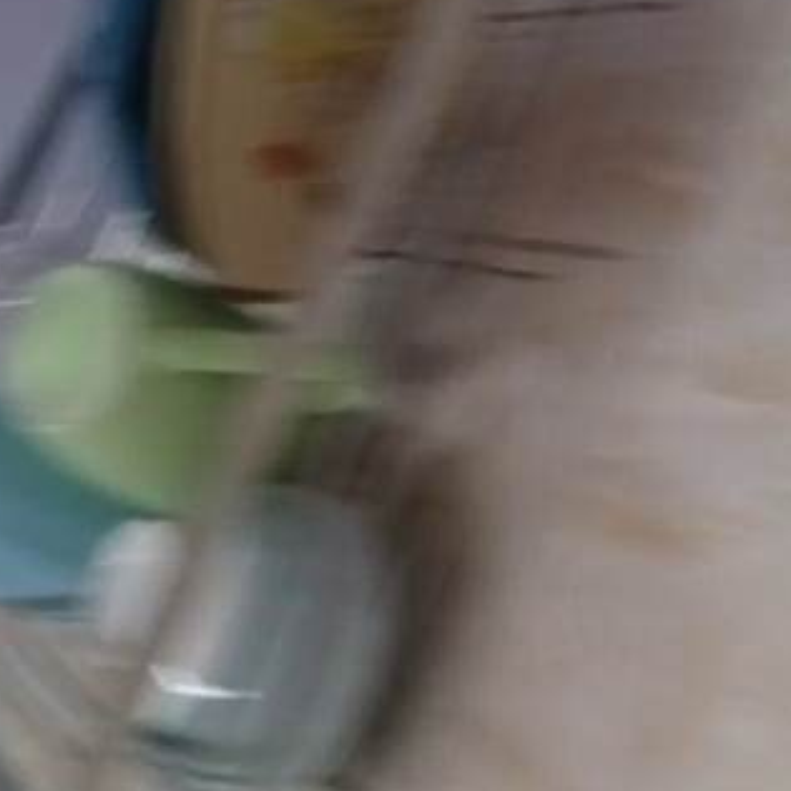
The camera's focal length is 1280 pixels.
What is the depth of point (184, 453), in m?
0.404
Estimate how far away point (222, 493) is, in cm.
32.1
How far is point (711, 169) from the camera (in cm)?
42.0
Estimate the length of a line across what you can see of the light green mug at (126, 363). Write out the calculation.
Physical span ≈ 7.0 cm
Opposite edges: (74, 472), (167, 280)
Apparent span = √((167 − 74)² + (472 − 280)²) = 213 px
